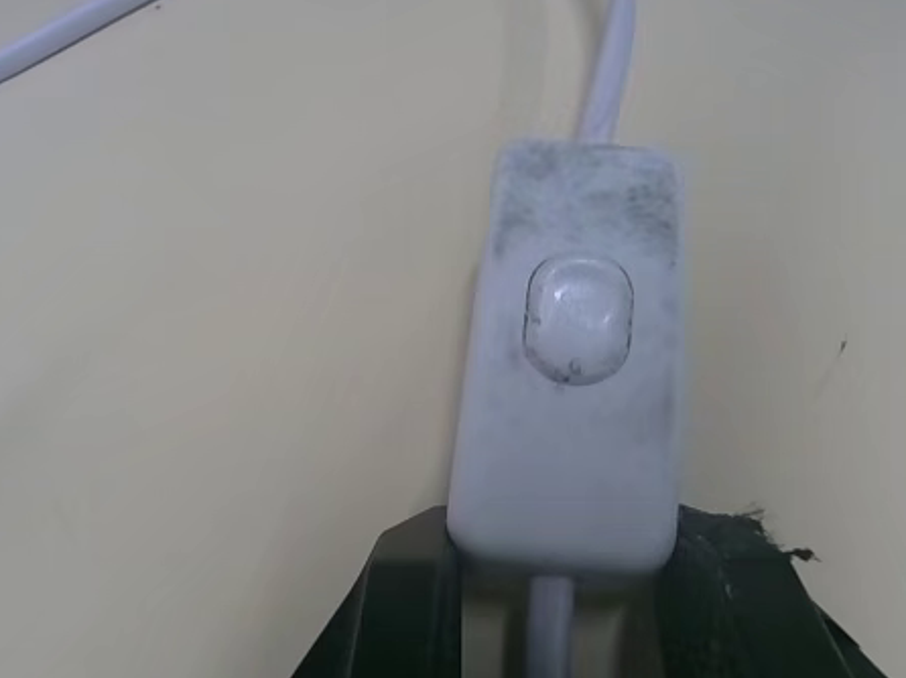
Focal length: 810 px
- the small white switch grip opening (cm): 1.1
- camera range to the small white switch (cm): 8.5
